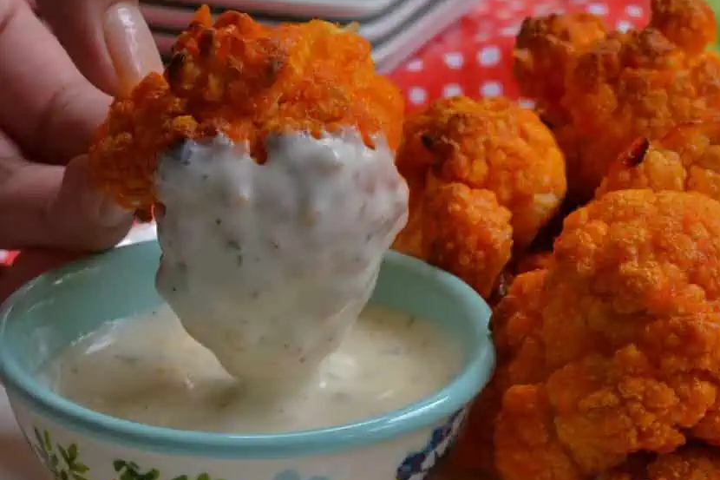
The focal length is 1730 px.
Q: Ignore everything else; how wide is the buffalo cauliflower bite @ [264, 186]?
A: 5.0 centimetres or so.
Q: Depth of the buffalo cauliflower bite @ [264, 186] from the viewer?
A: Estimated at 30.1 centimetres.
